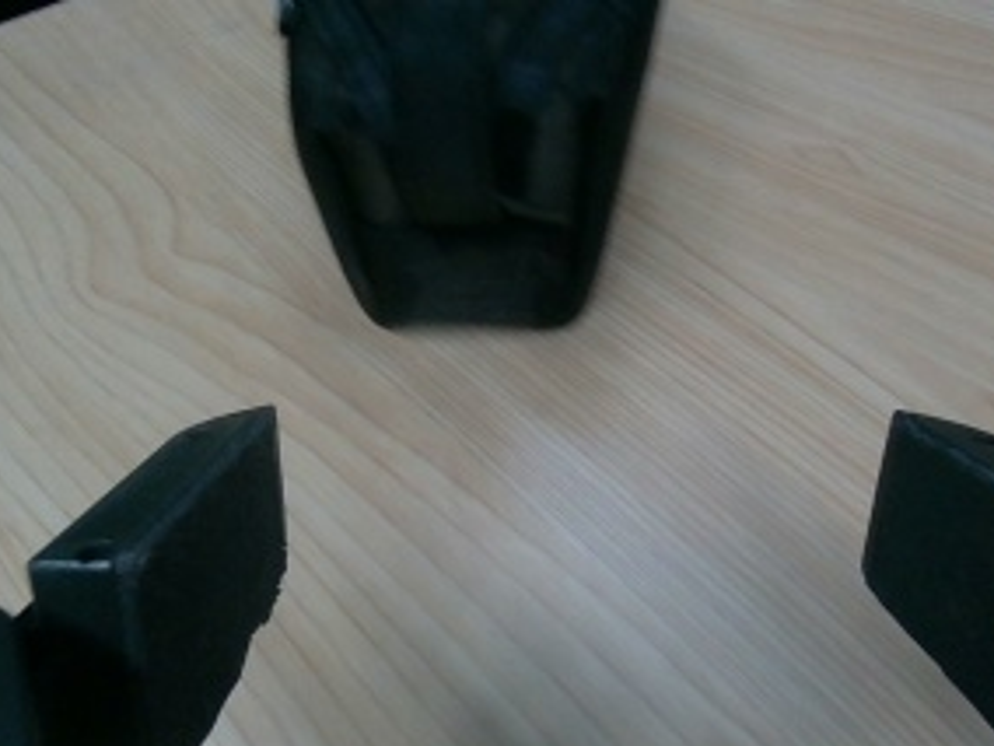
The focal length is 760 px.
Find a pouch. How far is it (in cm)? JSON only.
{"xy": [467, 141], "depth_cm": 15.3}
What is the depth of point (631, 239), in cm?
21.2
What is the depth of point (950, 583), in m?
0.08
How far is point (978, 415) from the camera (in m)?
0.17
